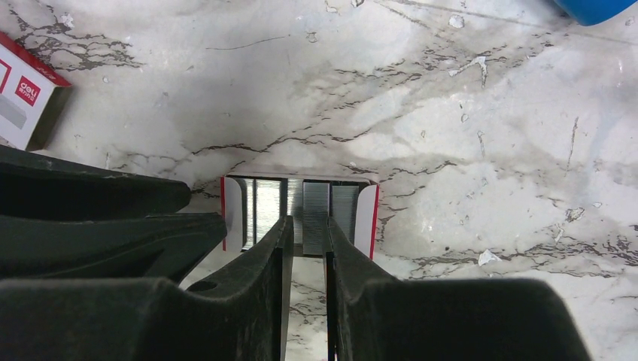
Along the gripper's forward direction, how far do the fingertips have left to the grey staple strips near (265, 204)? 0.010 metres.
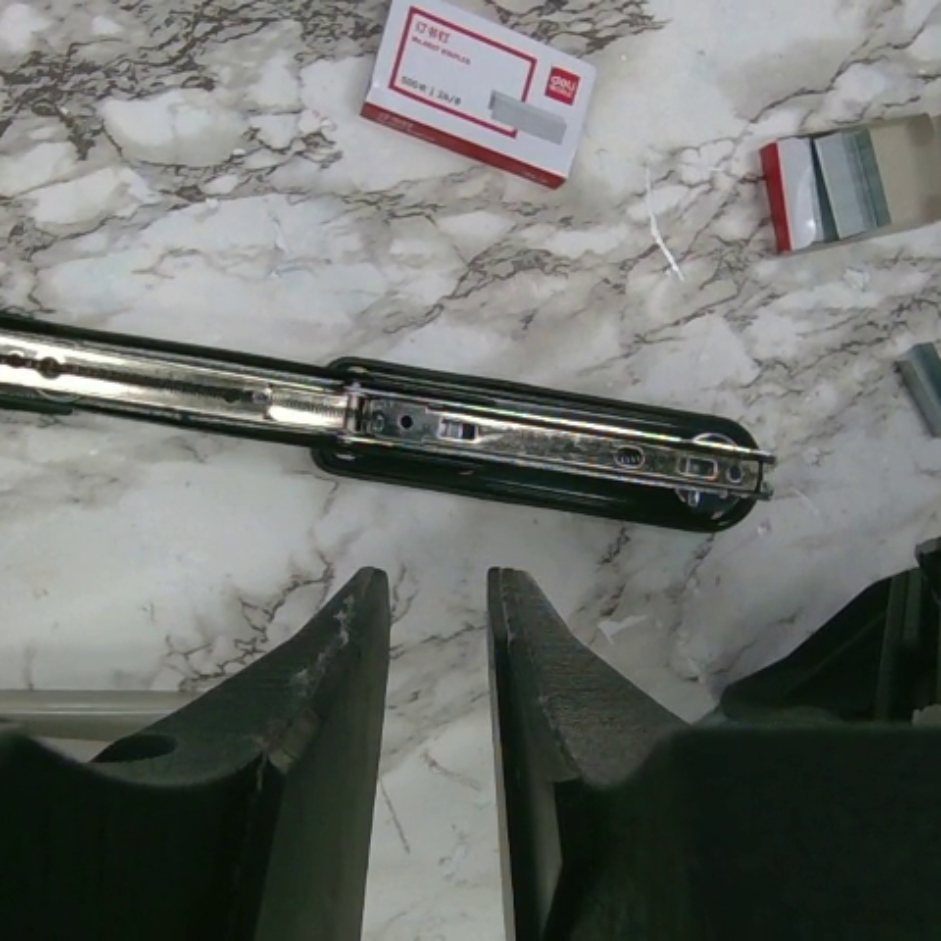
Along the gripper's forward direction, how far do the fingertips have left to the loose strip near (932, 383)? 0.155 metres.
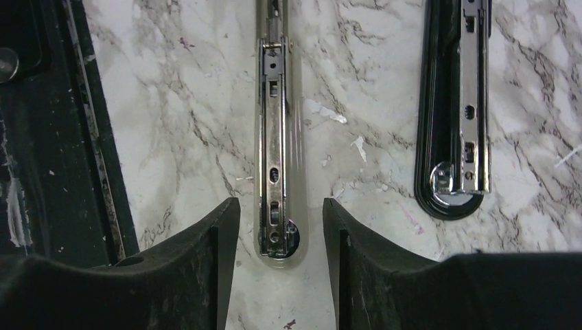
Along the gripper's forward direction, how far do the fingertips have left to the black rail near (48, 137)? 0.089 metres.
